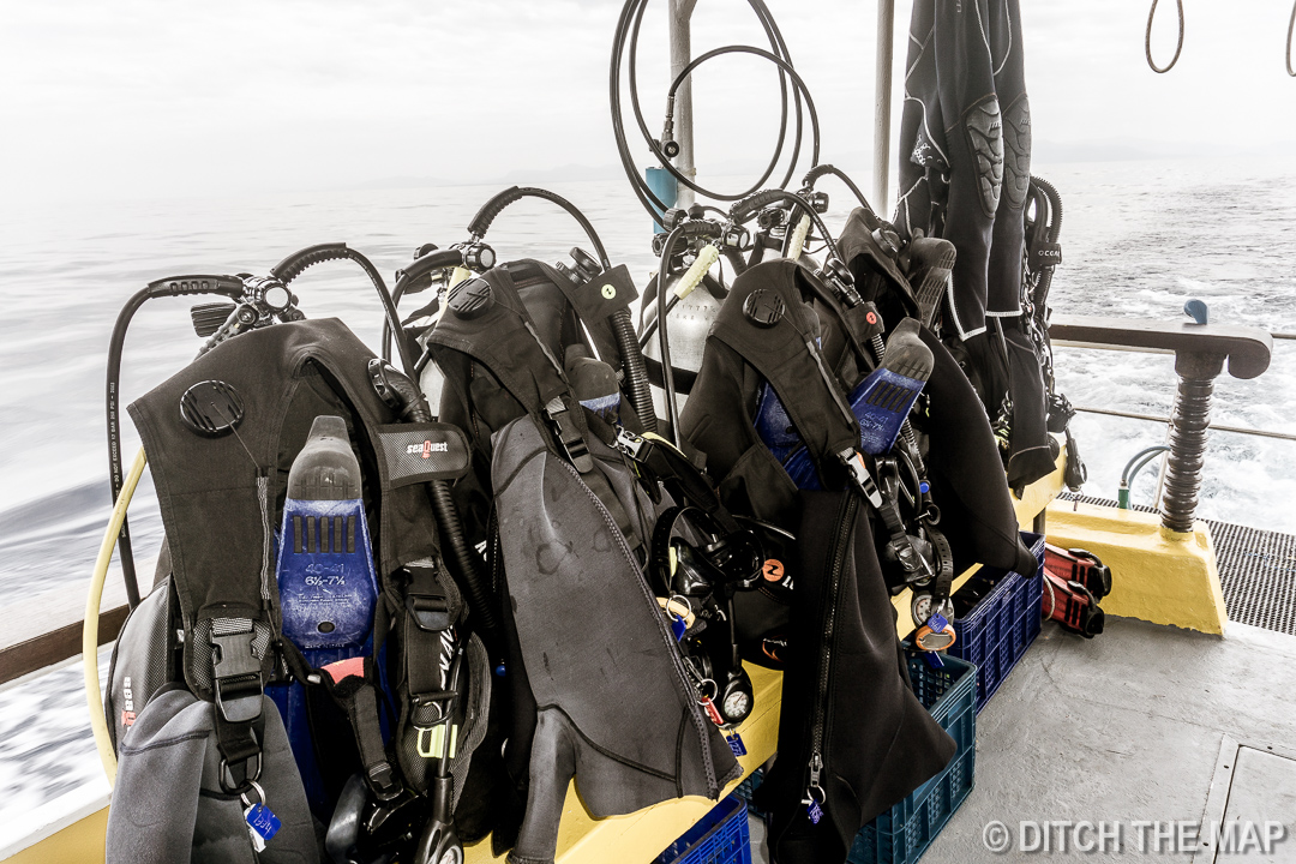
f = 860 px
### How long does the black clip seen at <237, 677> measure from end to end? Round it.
Approximately 3 inches.

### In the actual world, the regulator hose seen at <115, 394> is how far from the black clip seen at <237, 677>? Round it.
Approximately 14 inches.

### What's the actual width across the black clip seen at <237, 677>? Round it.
Approximately 2 inches.

